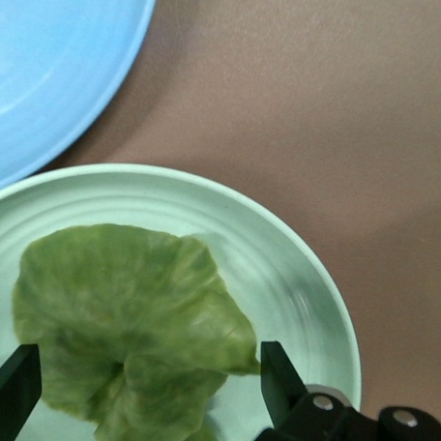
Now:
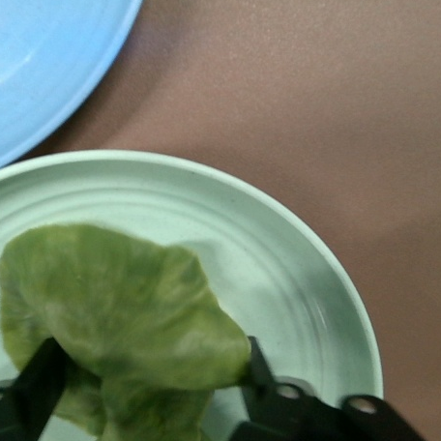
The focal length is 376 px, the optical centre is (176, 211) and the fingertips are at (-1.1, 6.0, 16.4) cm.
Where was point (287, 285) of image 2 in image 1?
[275, 282]
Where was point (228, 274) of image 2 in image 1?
[224, 269]
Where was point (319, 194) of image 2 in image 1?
[305, 200]
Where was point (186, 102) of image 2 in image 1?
[184, 117]
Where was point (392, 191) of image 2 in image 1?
[372, 196]
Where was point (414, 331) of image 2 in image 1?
[392, 324]
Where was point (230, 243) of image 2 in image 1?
[225, 244]
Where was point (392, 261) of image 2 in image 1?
[372, 261]
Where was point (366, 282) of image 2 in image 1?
[348, 281]
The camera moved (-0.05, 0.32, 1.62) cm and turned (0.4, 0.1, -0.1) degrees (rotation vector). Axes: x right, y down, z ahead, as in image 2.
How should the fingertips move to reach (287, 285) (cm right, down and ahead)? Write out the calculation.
Match in image 1: (275, 282)
Lens distortion: small
Corrected for the turn = (275, 282) rotated by (-0.4, -0.1, 0.1) degrees = (274, 285)
Disparity in x = 274 - 287 = -13 px
Pixels from centre = 274 - 176 = 98 px
Depth = (focal length × move right - pixels from centre × move ahead) / disparity = (376 × (-0.05) - 98 × 1.62) / (-13) = (-18.8 - 158.76) / (-13) = -177.56 / (-13) = 13.7 cm
Right of the camera = (x - centre x) × depth / focal length = (287 - 176) × 13.7 / 376 = 4.0 cm
Down from the camera = (y - centre y) × depth / focal length = (285 - 211) × 13.7 / 376 = 2.7 cm
Offset = (right, down, depth) - fingertips = (4.0, 2.7, 13.7) - (-1.1, 6.0, 16.4) = (5.1, -3.3, -2.7) cm
Is that point where the fingertips would close? no
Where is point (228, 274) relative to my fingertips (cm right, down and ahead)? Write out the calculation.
Match in image 1: (224, 269)
Lens distortion: small
Corrected for the turn = (224, 269) rotated by (-0.4, -0.1, 0.1) degrees = (223, 272)
Disparity in x = 223 - 228 = -5 px, too small to triangulate
Estimated depth ≈ 15.0 cm
Right of the camera = (x - centre x) × depth / focal length = (228 - 176) × 15.0 / 376 = 2.1 cm
Down from the camera = (y - centre y) × depth / focal length = (274 - 211) × 15.0 / 376 = 2.5 cm
Offset = (right, down, depth) - fingertips = (2.1, 2.5, 15.0) - (-1.1, 6.0, 16.4) = (3.2, -3.5, -1.4) cm
Is that point where the fingertips would close? no
